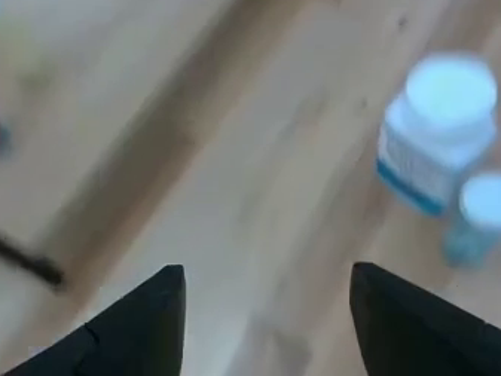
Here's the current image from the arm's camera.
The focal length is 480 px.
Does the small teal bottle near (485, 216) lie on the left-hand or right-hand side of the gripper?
right
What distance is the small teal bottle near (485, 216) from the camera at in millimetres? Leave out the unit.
213
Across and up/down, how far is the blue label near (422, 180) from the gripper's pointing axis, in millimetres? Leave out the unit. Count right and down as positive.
(95, 20)
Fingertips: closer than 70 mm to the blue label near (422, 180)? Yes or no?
no
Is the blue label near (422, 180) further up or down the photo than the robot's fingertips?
up
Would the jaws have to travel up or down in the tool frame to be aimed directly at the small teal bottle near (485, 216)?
down
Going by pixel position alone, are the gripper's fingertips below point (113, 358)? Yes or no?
no
